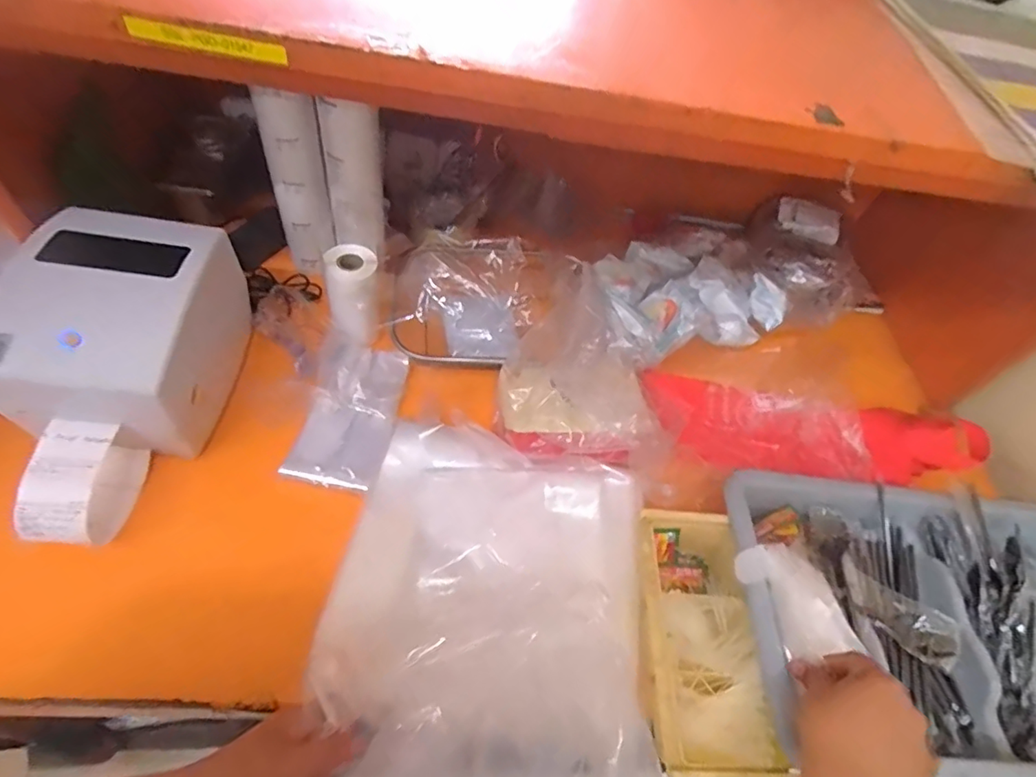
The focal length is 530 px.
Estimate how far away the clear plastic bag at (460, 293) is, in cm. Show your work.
Endpoints: (392, 300), (529, 300)
Physical span ~ 18.2 cm
Apparent span = 529 - 392 = 137 px
Depth = focal length * physical span / apparent span = 530 * 18.2 / 137 = 70.4 cm
